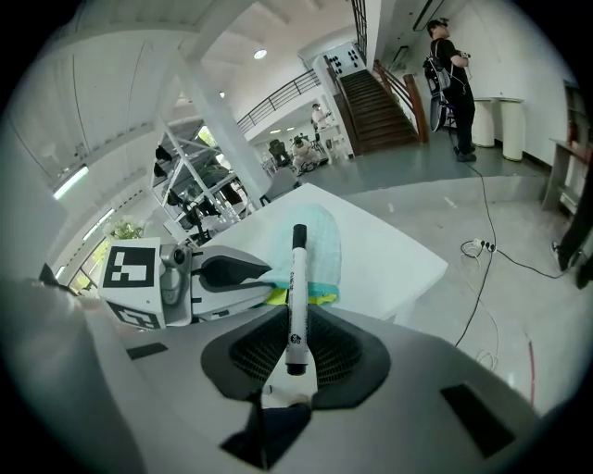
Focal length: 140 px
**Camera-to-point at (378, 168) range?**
160 centimeters

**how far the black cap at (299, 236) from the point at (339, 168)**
254 centimeters

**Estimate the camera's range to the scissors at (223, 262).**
I don't see any scissors in this image.

